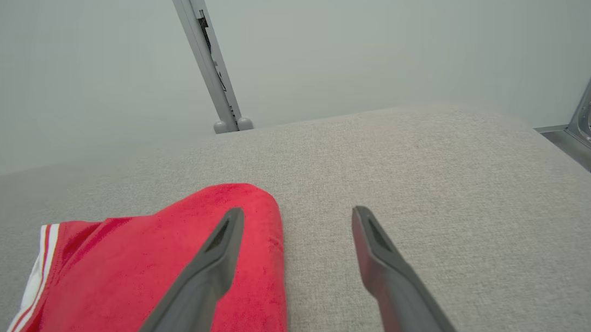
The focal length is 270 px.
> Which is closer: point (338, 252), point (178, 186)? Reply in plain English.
Between point (338, 252) and point (178, 186), the one more in the foreground is point (338, 252).
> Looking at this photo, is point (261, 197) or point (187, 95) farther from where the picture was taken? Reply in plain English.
Ranking point (261, 197) and point (187, 95) by depth, the farther comes out as point (187, 95).
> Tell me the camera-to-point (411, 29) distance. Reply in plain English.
Measured from the camera, point (411, 29) is 64.8 cm away.
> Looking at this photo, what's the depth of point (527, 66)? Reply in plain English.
Point (527, 66) lies at roughly 69.0 cm from the camera.
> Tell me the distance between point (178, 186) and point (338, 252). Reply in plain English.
Measured point to point, point (178, 186) and point (338, 252) are 21.9 cm apart.
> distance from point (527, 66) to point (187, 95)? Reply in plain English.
Going straight from point (527, 66) to point (187, 95) covers 88.0 cm.
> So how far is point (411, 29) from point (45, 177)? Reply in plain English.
The distance from point (411, 29) to point (45, 177) is 79.1 cm.
